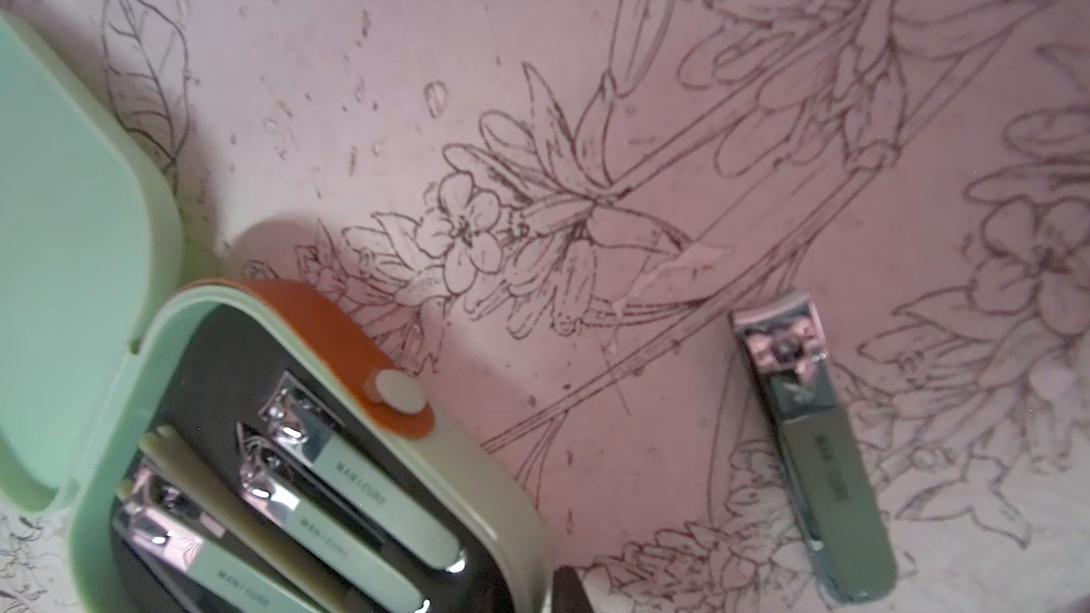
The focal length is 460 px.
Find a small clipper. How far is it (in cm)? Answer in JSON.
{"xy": [778, 332], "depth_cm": 8.0}
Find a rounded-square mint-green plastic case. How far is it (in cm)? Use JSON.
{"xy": [47, 318], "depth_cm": 13.3}
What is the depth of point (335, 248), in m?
0.109
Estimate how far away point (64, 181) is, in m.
0.126
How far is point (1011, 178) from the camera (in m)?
0.073
